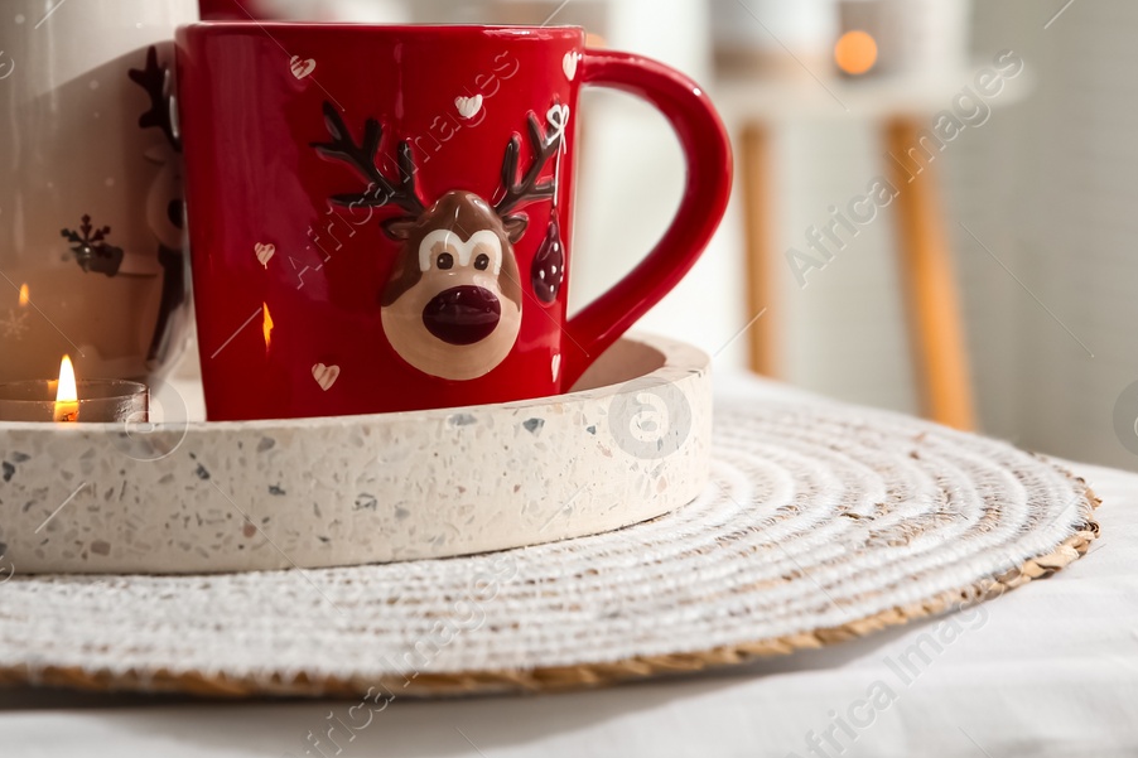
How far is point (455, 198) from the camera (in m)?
0.500
